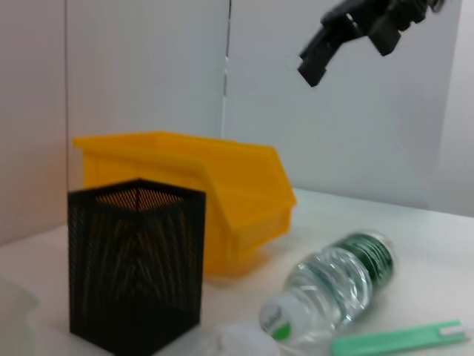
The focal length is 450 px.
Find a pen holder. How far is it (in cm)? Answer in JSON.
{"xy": [137, 230], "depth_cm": 28.4}
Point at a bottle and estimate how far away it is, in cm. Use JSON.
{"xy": [335, 283], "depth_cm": 34.4}
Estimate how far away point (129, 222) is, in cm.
28.5
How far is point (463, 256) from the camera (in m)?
0.547
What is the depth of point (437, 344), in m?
0.347
